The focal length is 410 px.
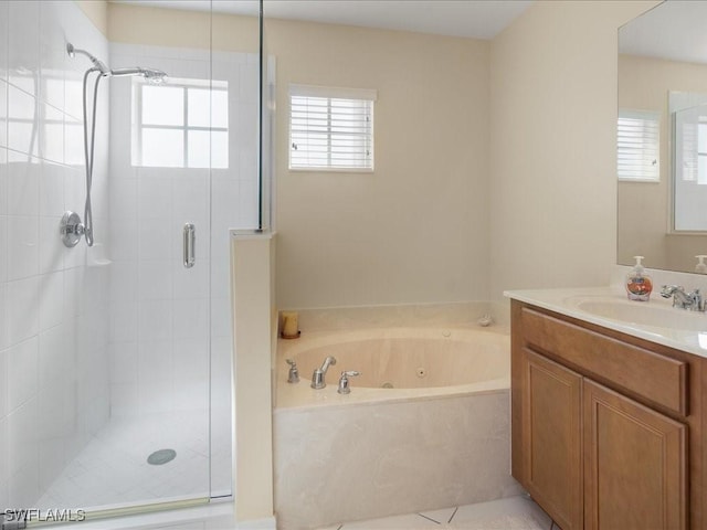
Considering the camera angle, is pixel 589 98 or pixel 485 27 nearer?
pixel 589 98

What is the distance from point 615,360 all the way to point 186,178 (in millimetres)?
2096

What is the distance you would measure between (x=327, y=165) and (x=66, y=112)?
140cm

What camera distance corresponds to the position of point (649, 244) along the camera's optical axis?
68.1 inches

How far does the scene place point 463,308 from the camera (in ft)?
9.48

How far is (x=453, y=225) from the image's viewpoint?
285cm

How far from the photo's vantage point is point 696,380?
97 centimetres

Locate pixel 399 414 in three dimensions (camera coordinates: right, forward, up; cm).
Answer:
(19, 167, -61)

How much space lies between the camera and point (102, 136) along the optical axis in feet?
6.56

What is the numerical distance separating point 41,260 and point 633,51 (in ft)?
8.74

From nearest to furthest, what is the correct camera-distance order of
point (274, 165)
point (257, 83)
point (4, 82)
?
point (4, 82) → point (257, 83) → point (274, 165)

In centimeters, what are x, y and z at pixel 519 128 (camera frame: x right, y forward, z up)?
(105, 257, 86)

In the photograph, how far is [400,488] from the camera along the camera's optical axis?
1.68 m

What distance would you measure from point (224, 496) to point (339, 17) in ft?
8.72

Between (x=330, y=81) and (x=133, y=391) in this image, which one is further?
(x=330, y=81)

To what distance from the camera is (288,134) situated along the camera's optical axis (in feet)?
8.50

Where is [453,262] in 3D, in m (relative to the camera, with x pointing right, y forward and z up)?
(0.70, 2.86, 0.02)

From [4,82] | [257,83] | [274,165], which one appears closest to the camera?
[4,82]

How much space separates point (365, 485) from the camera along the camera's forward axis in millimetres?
1645

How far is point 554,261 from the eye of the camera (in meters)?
2.31

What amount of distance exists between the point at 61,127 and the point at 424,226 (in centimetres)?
206

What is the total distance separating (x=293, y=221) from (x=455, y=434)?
1571mm

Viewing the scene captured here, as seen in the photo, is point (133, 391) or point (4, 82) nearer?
point (4, 82)
